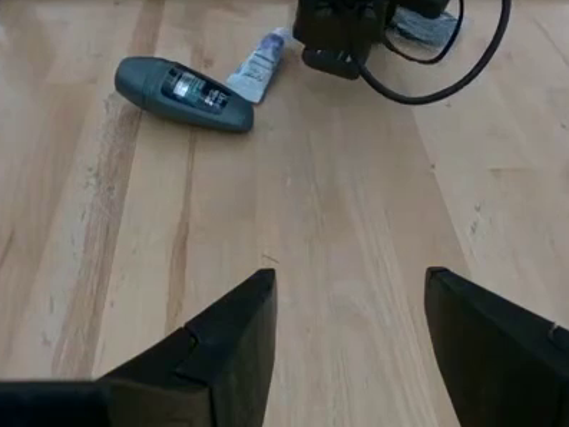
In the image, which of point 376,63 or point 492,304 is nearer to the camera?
point 492,304

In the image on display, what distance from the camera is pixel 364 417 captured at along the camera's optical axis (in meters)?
0.244

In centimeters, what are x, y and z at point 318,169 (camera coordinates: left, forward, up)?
(-2.7, 36.0, 3.4)

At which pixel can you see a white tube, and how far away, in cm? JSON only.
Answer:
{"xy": [261, 63], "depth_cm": 42.7}

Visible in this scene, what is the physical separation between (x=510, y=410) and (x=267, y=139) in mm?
328

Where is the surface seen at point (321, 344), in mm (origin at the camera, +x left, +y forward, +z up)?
(-22, 270, -76)

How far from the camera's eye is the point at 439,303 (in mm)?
95

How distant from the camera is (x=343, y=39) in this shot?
0.315 metres

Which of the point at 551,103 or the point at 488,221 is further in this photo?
the point at 551,103

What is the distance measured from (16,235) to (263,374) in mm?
290

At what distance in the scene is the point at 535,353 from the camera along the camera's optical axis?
6.4 cm

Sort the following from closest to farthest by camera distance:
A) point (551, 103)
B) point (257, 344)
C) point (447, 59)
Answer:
point (257, 344), point (551, 103), point (447, 59)

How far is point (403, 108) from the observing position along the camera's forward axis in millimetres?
410

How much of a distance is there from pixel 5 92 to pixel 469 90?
420mm

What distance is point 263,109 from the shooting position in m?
0.407

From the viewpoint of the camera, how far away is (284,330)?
0.905ft

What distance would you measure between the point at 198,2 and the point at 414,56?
251 millimetres

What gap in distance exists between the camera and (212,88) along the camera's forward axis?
1.228 feet
